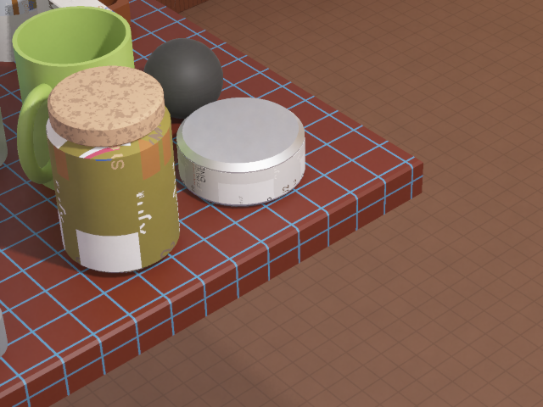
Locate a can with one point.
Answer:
(241, 152)

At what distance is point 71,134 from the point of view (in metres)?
0.783

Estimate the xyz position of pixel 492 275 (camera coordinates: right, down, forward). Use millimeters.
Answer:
(300, 98, 1856)

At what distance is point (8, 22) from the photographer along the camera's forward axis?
1.024m

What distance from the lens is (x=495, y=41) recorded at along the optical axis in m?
2.341

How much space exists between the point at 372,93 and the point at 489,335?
0.587m

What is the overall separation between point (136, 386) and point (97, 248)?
35.63 inches

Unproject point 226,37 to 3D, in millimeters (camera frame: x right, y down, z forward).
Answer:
(-77, -288, 2373)

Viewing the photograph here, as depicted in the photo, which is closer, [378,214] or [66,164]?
[66,164]

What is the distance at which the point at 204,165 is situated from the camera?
0.878m

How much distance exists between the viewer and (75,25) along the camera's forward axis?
0.913m

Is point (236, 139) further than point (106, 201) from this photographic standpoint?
Yes

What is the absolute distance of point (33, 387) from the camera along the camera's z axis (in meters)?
0.778

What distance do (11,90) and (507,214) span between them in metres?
1.092

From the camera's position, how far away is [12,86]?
1017 millimetres

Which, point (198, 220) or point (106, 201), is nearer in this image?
point (106, 201)

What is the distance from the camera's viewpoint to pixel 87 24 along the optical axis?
0.913 metres

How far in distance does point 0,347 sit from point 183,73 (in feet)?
0.820
